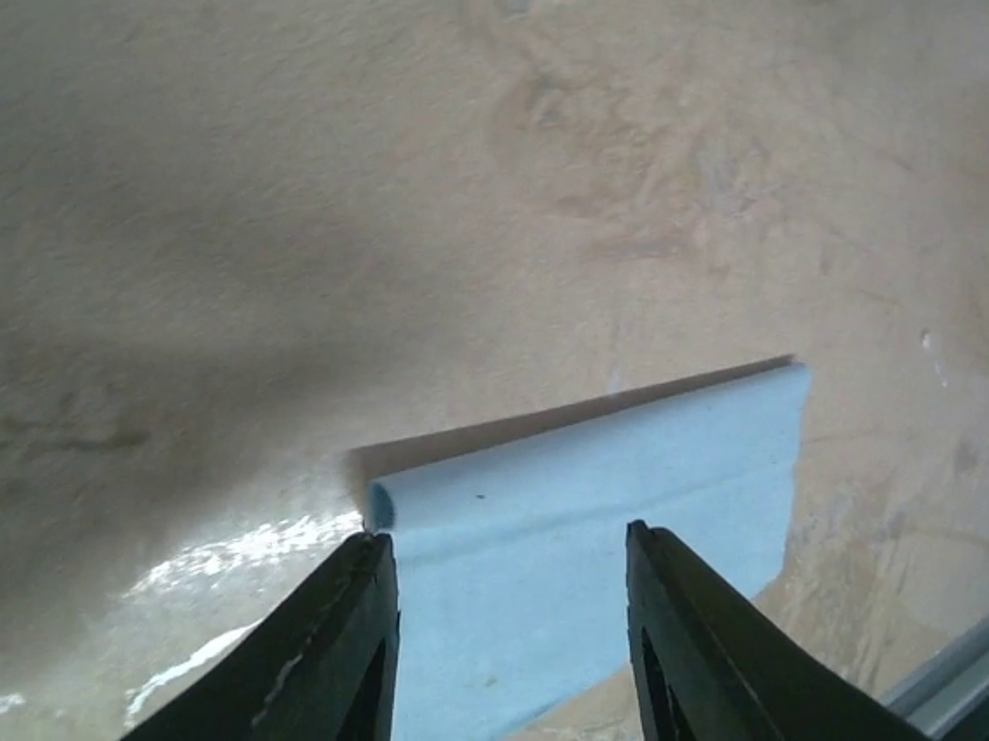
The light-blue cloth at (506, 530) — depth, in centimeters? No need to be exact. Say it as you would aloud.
Fourteen centimetres
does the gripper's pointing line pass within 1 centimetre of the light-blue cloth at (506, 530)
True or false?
False
